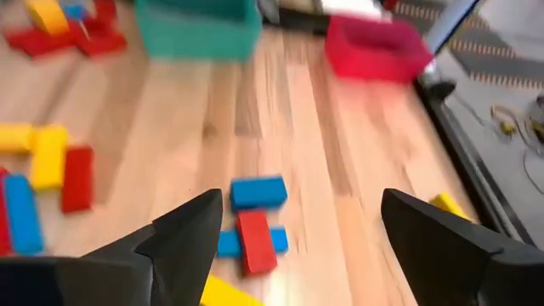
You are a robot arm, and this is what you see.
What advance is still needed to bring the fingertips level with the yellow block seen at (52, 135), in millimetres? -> Counting only the direction the gripper points, the yellow block seen at (52, 135) is ahead of the jaw tips by 193 millimetres.
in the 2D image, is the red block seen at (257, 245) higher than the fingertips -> No.
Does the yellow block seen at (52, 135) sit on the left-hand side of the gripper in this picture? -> yes
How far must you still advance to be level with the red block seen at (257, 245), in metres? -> The along-axis distance from the fingertips to the red block seen at (257, 245) works out to 0.134 metres.
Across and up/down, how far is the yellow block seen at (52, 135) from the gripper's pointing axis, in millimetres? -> To line the gripper up with the yellow block seen at (52, 135) in its own frame, it should move 258 millimetres left and 31 millimetres down.
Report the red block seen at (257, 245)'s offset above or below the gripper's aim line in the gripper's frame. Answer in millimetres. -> The gripper's vertical error to the red block seen at (257, 245), expressed in its own frame, is 129 millimetres down.
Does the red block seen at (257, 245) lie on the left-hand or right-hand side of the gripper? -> In the photo, the red block seen at (257, 245) is found to the left of the gripper.
